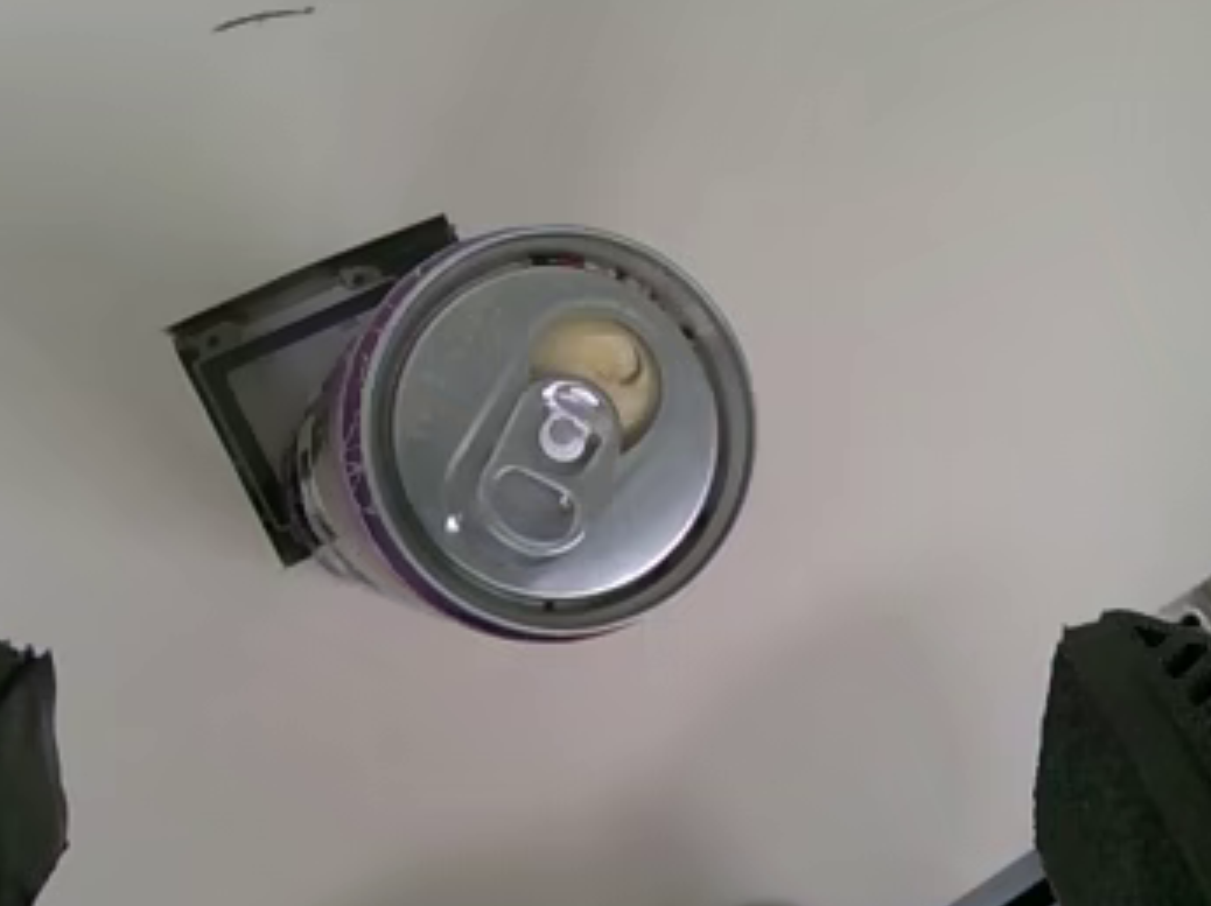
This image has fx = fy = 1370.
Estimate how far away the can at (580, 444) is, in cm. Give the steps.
Physical size ~ 5.6 cm
Endpoints: (349, 353), (736, 507)
Apparent size = sqrt((736 - 349)**2 + (507 - 353)**2) = 417 px
Depth = focal length * physical size / apparent size = 1370 * 5.6 / 417 = 18.4 cm
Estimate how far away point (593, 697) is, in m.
0.34
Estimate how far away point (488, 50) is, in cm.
32.9
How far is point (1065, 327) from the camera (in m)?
0.38
